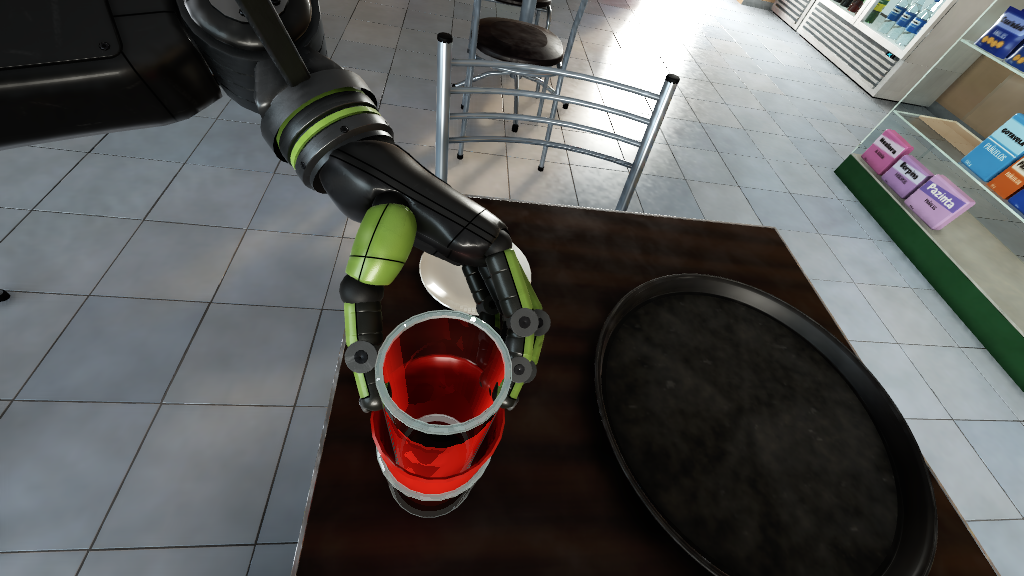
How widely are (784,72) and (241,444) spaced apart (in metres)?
4.392

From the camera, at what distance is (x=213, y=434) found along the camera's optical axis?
101.6 centimetres

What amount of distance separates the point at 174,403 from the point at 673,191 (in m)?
2.085

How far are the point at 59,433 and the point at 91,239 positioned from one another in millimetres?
645

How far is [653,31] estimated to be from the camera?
347.0 cm

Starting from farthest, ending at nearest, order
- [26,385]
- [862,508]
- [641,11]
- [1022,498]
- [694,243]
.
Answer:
[641,11]
[1022,498]
[26,385]
[694,243]
[862,508]

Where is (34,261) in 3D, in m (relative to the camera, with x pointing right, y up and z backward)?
(-1.402, 0.078, -1.209)

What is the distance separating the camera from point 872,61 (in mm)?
3409

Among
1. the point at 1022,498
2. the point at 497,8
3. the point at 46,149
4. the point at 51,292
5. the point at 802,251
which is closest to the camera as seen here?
the point at 51,292

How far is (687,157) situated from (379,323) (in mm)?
2423

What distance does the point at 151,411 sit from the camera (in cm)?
102.3

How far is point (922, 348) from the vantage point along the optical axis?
1673mm

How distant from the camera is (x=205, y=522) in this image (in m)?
0.908

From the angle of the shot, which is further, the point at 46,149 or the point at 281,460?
the point at 46,149

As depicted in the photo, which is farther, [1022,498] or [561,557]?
[1022,498]

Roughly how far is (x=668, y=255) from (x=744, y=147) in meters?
2.371

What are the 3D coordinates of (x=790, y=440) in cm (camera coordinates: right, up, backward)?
(28.9, -15.8, -42.7)

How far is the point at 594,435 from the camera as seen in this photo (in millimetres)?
396

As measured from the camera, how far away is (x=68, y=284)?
118.5 centimetres

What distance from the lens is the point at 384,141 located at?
238mm

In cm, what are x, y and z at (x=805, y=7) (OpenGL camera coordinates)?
(294.6, 281.6, -413.2)

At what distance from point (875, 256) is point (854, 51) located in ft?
9.028

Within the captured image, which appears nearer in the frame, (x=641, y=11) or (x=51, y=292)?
(x=51, y=292)
